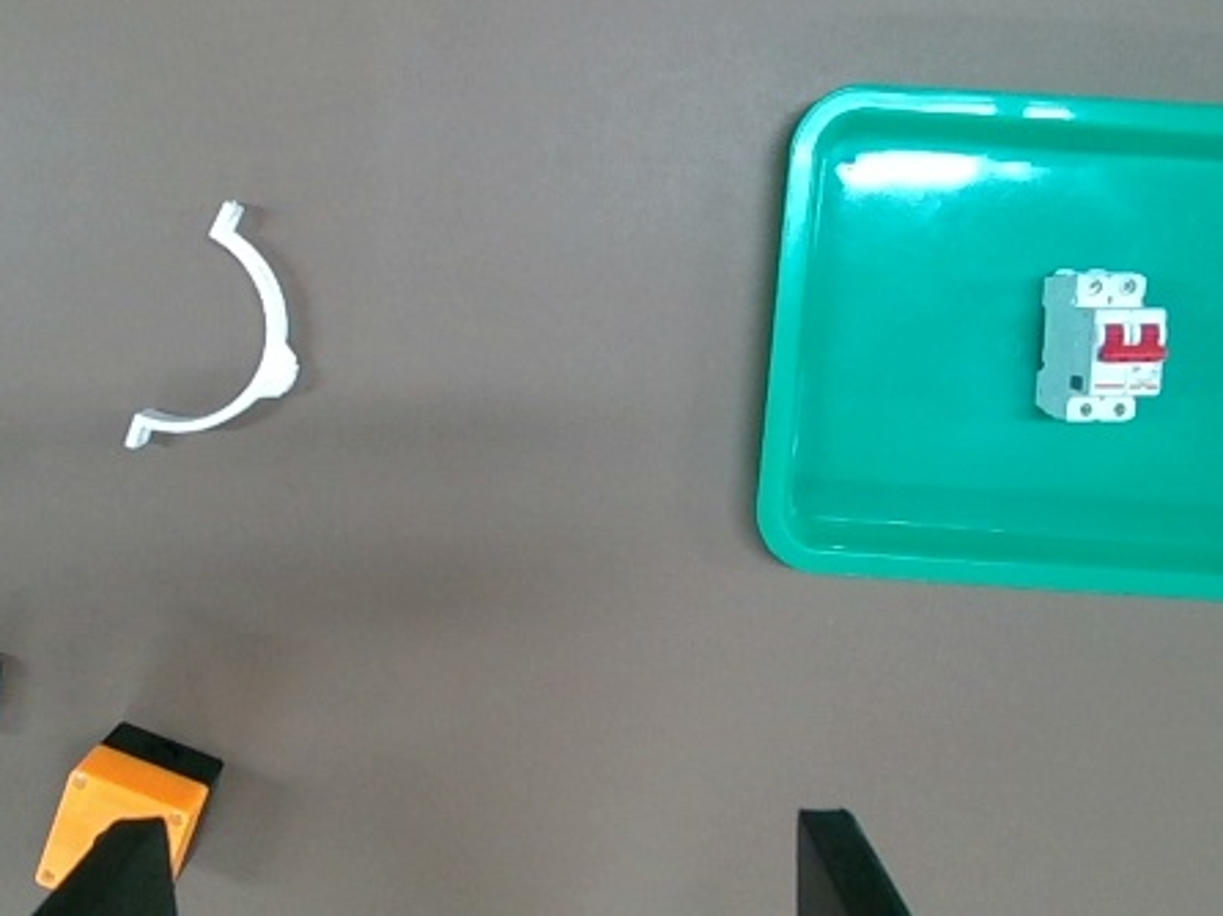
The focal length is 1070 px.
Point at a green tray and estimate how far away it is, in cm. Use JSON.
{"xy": [906, 412], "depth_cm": 60.7}
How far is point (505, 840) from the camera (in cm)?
66.4
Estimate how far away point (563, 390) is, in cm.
61.1
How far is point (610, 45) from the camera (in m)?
0.576
